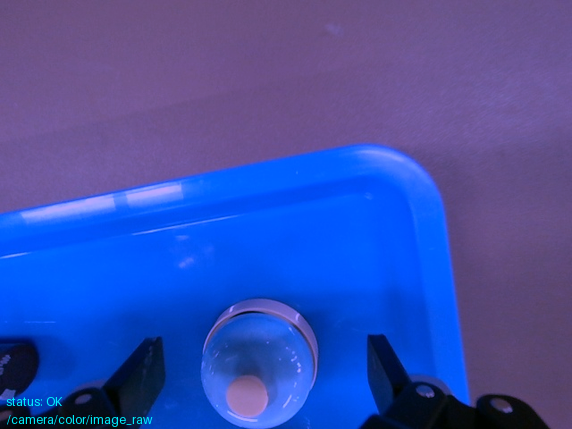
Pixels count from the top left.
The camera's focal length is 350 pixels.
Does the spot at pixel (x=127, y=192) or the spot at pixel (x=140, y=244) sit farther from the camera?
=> The spot at pixel (x=140, y=244)
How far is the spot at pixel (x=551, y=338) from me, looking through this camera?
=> 18.9 centimetres
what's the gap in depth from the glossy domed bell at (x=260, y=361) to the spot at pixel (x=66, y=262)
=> 3.8 centimetres
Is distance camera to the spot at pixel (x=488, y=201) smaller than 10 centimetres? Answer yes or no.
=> No
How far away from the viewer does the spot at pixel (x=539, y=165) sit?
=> 17.9 centimetres
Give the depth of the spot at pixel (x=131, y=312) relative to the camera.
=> 20.7 centimetres
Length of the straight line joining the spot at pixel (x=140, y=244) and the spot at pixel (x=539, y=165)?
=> 22.3 centimetres
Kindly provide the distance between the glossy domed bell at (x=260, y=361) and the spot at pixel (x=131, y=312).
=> 9.1 centimetres
